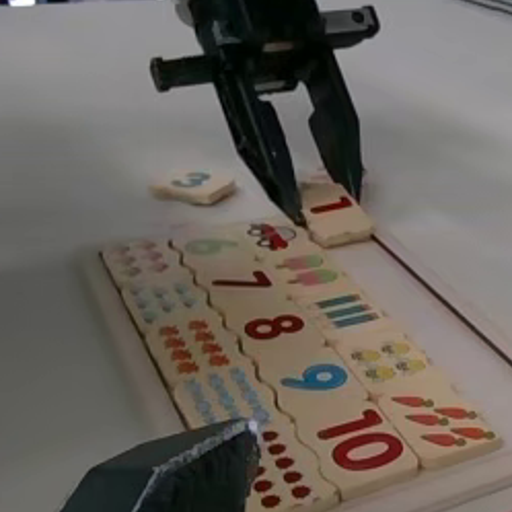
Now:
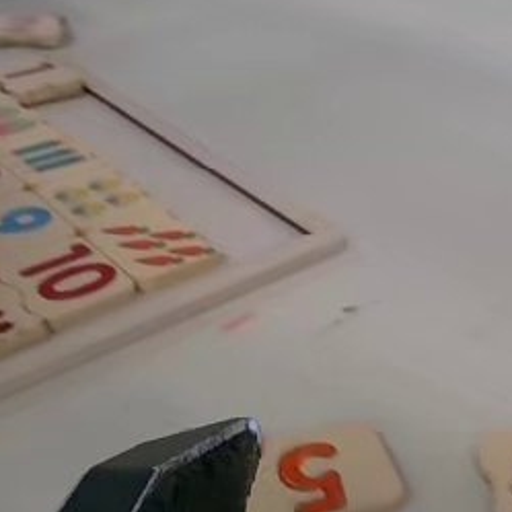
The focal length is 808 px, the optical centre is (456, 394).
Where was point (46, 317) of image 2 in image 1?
[338, 486]
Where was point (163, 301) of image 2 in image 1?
[443, 483]
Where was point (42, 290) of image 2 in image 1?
[336, 456]
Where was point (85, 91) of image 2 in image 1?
[381, 246]
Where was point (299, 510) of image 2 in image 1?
out of view
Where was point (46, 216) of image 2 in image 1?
[342, 376]
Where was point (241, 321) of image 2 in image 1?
out of view
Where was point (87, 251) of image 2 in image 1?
[377, 419]
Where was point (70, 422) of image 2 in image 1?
out of view
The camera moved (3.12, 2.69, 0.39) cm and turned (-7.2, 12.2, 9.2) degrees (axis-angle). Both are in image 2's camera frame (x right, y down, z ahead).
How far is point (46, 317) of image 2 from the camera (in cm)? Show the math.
Match in image 1: (338, 486)
Lens distortion: small
Corrected for the turn = (338, 486) rotated by (7.2, -12.2, -9.2) degrees = (165, 419)
Shift in x = 165 - 46 = 119 px
Pixels from centre = 165 - 456 = -291 px
Depth = (focal length * move right - pixels from centre * move ahead) / shift = (808 * 3.12 - (-291) * 0.39) / 119 = (2520.96 - (-113.49)) / 119 = 2634.45 / 119 = 22.1 cm
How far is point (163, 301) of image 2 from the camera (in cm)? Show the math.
Match in image 1: (443, 483)
Lens distortion: small
Corrected for the turn = (443, 483) rotated by (7.2, -12.2, -9.2) degrees = (275, 397)
Shift in x = 275 - 163 = 112 px
Pixels from centre = 275 - 456 = -181 px
Depth = (focal length * move right - pixels from centre * move ahead) / shift = (808 * 3.12 - (-181) * 0.39) / 112 = (2520.96 - (-70.59)) / 112 = 2591.55 / 112 = 23.1 cm
